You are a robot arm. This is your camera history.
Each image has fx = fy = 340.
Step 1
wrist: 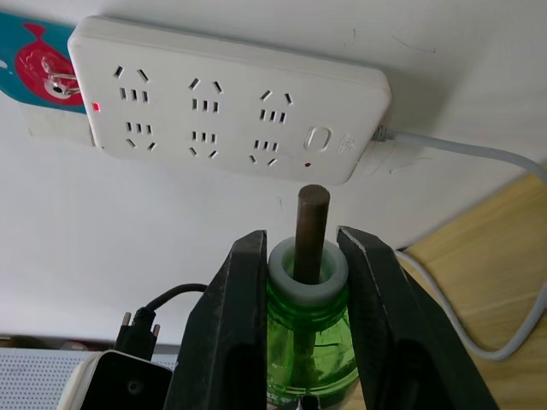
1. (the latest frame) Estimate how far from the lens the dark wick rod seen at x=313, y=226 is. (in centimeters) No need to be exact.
I'd say 8 cm.
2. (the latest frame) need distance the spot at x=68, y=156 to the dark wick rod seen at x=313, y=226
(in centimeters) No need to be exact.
Straight line: 27 cm.
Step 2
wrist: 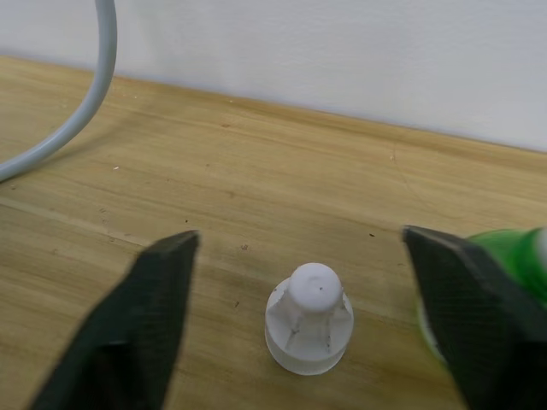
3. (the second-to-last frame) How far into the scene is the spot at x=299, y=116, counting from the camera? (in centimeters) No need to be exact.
I'd estimate 20 cm.
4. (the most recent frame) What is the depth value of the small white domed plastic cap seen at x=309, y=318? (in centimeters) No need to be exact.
Depth: 9 cm.
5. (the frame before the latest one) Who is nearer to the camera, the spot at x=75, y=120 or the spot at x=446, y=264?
That's the spot at x=75, y=120.
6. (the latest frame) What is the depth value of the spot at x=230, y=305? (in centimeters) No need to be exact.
Its depth is about 11 cm.
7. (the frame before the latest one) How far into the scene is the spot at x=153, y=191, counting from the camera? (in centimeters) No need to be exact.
About 32 cm from the camera.
